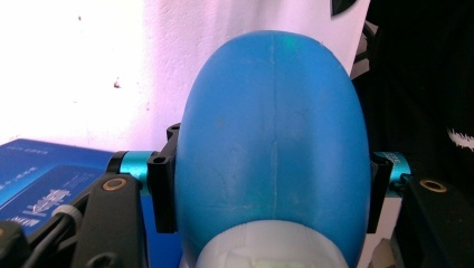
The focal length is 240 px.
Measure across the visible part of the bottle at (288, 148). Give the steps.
Physical size ~ 5.9 cm
Edge pixels: (178, 147), (368, 150)
Size in the image = sqrt((368 - 178)**2 + (150 - 147)**2) = 190 px
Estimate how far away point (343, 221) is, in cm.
6.5
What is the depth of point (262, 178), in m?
0.065
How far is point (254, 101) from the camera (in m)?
0.070
